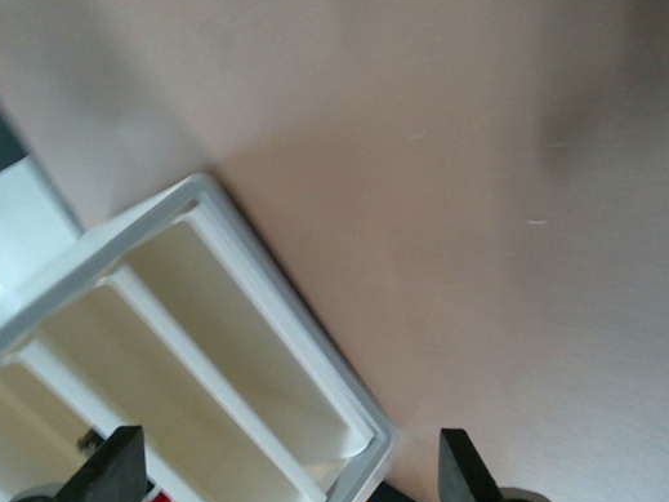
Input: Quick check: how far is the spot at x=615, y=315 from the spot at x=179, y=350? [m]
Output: 0.255 m
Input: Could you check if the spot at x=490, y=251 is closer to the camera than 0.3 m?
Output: yes
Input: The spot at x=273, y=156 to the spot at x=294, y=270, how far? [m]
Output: 0.103 m
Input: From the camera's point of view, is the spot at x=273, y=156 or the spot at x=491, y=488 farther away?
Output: the spot at x=273, y=156
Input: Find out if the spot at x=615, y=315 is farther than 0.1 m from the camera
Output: yes
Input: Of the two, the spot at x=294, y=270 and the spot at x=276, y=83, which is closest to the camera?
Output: the spot at x=276, y=83
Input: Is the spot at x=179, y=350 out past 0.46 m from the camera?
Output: no
